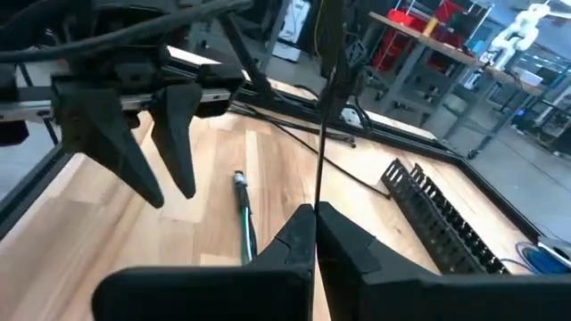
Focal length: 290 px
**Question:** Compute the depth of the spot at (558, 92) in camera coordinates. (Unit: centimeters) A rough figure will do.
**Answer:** 352 centimeters

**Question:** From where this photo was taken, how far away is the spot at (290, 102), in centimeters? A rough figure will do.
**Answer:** 56 centimeters

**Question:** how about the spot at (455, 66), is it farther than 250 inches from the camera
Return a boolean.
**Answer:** False

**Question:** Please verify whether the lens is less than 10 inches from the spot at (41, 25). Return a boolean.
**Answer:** True

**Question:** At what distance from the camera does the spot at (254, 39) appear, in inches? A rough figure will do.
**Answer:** 102 inches

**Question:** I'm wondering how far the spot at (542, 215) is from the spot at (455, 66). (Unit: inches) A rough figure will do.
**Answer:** 64 inches

